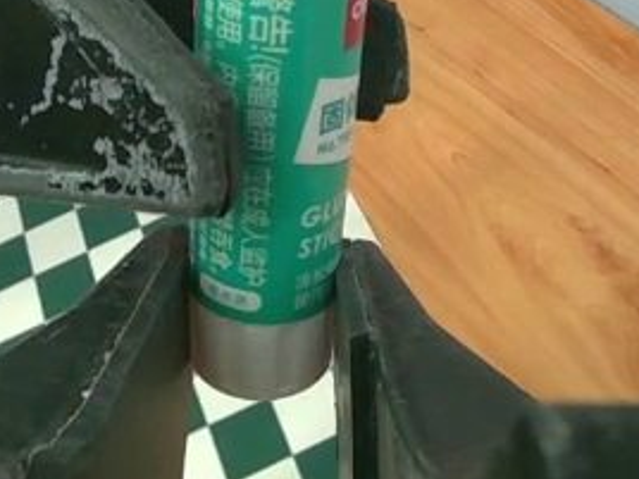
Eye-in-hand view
Distance from the surface at (110, 22) to the surface at (79, 358)? Answer: They're about 33 mm apart.
Find the distance between the surface at (129, 56) and the camera. Answer: 99 mm or so.
What's the depth of the surface at (480, 334) in this frame? Answer: The camera is 570 mm from the surface at (480, 334).
If I'm looking through this camera, how far away is the surface at (79, 358)? Answer: 98 mm or so.
Say which is nearer to the lens: the surface at (220, 151) or the surface at (34, 470). Answer: The closer one is the surface at (34, 470).
